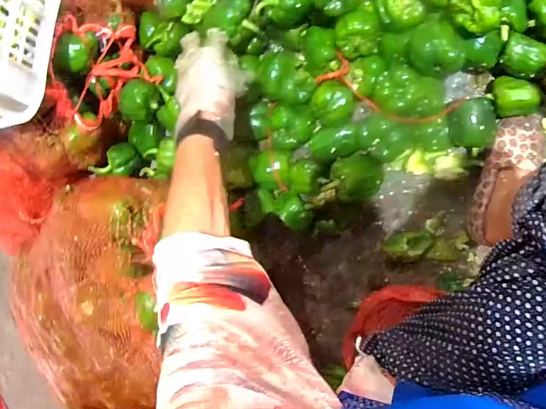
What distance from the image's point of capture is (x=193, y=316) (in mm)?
285

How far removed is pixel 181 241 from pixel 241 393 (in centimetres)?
15.6

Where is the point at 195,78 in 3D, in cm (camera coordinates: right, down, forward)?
(-10.4, -14.7, 48.2)

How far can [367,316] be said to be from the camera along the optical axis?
2.243 ft

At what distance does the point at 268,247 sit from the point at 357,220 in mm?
169

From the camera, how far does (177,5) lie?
0.589 metres

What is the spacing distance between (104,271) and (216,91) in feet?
1.071

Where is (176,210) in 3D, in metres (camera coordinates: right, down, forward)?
(-0.096, 0.008, 0.389)

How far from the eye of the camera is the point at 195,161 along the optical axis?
0.415 metres

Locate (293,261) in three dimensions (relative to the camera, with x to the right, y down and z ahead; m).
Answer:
(0.034, 0.101, 0.732)

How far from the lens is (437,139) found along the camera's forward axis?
57.7cm

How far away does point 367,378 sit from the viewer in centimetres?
36.3

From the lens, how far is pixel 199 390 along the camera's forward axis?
229 mm

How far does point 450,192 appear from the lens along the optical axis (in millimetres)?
592

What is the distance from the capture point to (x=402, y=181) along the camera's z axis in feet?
2.027
